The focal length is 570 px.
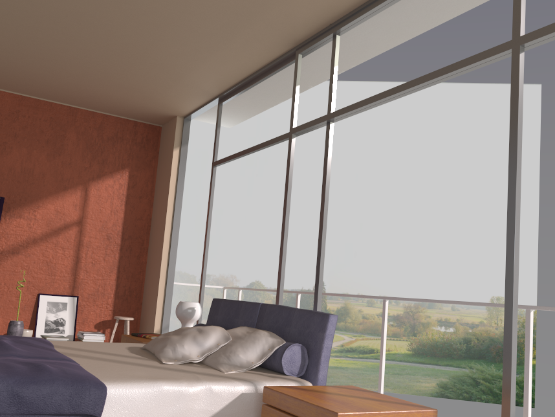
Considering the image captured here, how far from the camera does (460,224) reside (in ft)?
75.2

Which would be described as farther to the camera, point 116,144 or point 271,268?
point 271,268

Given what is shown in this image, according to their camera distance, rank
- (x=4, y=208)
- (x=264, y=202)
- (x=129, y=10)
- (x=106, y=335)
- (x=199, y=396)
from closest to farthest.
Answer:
(x=199, y=396)
(x=129, y=10)
(x=4, y=208)
(x=106, y=335)
(x=264, y=202)

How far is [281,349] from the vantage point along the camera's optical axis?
3.31m

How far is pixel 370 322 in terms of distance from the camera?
22.9 m

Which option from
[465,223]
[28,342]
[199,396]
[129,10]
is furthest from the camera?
[465,223]

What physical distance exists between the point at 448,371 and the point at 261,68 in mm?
19464

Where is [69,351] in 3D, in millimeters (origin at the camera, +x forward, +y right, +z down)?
(3534, -1288, 888)

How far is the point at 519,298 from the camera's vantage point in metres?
22.1

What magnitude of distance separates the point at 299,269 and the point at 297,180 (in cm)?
374

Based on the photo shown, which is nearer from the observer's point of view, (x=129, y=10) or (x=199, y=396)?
(x=199, y=396)

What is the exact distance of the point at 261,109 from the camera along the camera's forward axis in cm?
675

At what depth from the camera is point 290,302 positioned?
23.5 meters

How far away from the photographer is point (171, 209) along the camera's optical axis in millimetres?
7088

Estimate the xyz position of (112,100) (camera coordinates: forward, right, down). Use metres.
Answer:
(6.86, -1.97, -1.28)

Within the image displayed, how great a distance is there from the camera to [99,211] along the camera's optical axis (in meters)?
7.21

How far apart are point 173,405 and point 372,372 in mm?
21011

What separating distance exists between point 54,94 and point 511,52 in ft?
17.9

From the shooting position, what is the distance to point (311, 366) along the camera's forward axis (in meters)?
3.30

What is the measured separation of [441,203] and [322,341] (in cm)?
2091

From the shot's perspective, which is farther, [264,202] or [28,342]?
[264,202]

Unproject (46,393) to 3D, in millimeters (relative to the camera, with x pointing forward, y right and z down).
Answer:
(2400, -975, 778)

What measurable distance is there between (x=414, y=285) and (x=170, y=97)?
18106 mm
